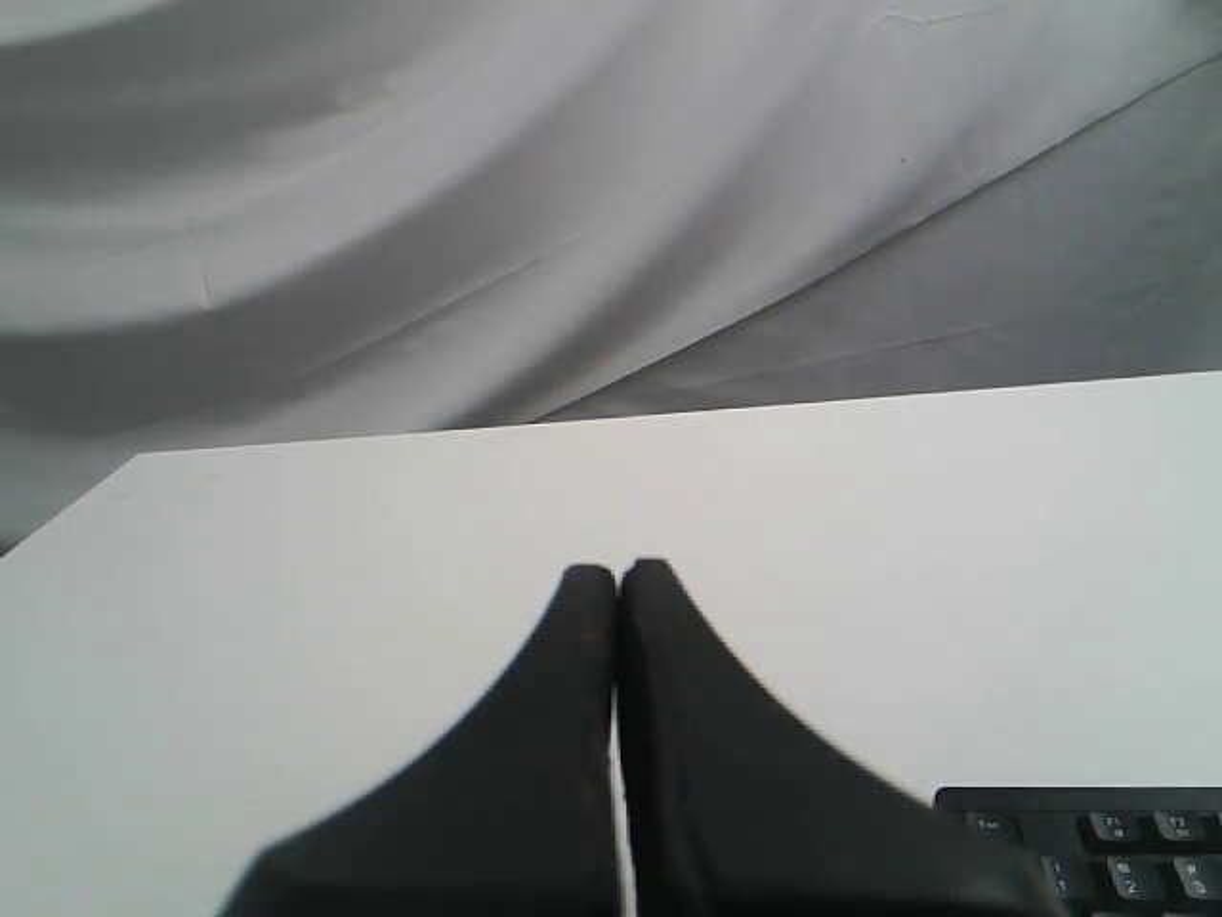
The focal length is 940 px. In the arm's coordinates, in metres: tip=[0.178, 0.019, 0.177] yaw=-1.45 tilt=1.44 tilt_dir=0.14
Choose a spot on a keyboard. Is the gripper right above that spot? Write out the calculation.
Keyboard: pixel (1117, 851)
Going straight down, the gripper lands: below the picture
Error right in the picture: about 0.130 m
Error up in the picture: about 0.097 m
Picture right, in the arm's axes = (cos(yaw), sin(yaw)) = (cos(-1.45), sin(-1.45)) = (0.121, -0.993)
Picture up, in the arm's axes = (-sin(yaw), cos(yaw)) = (0.993, 0.121)
Move = error right * picture right + error up * picture up = 0.130 * (0.121, -0.993) + 0.097 * (0.993, 0.121) = (0.112, -0.117) m
Goal = tip + move = (0.178, 0.019) + (0.112, -0.117) = (0.290, -0.098) m
Distance to move = sqrt(0.112^2 + (-0.117)^2) = 0.162 m
Lined up (within 0.02 m)? 0.162 >= 0.02, so no
